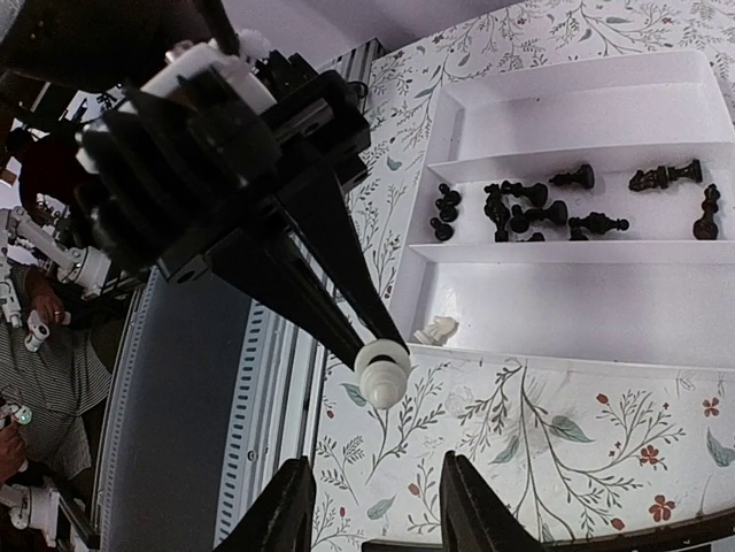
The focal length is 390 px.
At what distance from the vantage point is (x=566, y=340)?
0.793 ft

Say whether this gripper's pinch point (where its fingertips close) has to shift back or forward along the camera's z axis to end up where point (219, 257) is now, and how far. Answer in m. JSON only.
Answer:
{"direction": "forward", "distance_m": 0.031}

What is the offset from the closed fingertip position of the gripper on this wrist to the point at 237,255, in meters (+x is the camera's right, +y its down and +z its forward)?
(-0.045, -0.058, 0.032)

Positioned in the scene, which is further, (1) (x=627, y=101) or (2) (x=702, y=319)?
(1) (x=627, y=101)

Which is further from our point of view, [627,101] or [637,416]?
[627,101]

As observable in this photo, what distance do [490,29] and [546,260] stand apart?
1.118ft

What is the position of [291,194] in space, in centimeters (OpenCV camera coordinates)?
(-2.6, -2.6, 12.5)

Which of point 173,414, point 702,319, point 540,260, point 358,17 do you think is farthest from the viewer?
point 358,17

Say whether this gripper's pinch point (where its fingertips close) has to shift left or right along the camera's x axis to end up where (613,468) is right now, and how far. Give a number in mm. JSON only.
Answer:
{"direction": "right", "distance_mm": 151}

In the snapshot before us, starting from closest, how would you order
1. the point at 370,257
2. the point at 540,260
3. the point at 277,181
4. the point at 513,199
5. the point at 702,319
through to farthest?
the point at 277,181, the point at 702,319, the point at 540,260, the point at 513,199, the point at 370,257

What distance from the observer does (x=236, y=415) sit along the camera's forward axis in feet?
1.302

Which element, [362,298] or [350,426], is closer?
[362,298]

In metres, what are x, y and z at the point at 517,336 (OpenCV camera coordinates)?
(0.106, 0.045, 0.264)

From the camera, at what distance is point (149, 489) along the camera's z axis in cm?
44.4

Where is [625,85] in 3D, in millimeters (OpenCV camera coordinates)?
(237, -174, 281)

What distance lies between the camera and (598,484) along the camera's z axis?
0.191m

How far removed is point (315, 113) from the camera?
133 mm

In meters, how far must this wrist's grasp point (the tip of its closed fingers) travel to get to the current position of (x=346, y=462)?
0.234

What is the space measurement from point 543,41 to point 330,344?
42.0cm

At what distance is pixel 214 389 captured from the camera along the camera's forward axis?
0.436m

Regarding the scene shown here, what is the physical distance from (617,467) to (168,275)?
0.859 feet

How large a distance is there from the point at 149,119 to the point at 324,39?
659mm

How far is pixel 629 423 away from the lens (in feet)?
0.643

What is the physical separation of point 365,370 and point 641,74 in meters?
0.352

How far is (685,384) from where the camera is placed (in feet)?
0.599

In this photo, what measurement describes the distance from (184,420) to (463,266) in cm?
39.9

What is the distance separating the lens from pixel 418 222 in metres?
0.328
